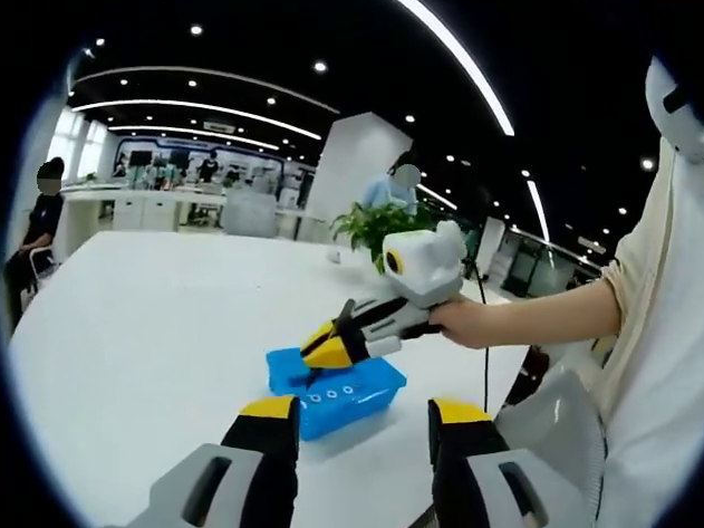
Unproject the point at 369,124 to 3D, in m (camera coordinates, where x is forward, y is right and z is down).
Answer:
(3.022, 0.229, -2.062)

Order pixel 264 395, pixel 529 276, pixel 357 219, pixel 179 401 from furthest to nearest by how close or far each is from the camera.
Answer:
pixel 529 276 → pixel 357 219 → pixel 264 395 → pixel 179 401

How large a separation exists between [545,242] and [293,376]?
225.21 inches

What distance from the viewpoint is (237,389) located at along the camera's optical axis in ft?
0.855

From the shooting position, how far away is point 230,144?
412.5cm

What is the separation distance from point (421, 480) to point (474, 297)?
117.6cm

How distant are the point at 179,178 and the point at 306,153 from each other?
2904 mm

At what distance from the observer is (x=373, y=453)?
21.6cm

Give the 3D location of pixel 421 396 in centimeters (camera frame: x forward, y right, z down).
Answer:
(34.1, 11.6, 22.4)

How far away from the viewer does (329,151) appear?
3593mm

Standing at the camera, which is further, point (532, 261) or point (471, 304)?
point (532, 261)

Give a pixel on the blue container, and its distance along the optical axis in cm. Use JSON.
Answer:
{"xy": [337, 394], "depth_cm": 30.5}

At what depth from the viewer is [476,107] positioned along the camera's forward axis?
6.865 ft

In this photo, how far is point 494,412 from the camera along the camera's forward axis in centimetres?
31.4

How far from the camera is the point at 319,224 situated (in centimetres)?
325.1

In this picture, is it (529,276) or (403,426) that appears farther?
(529,276)

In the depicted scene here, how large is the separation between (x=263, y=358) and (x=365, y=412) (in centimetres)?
18.1

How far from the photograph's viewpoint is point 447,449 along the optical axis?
57 millimetres
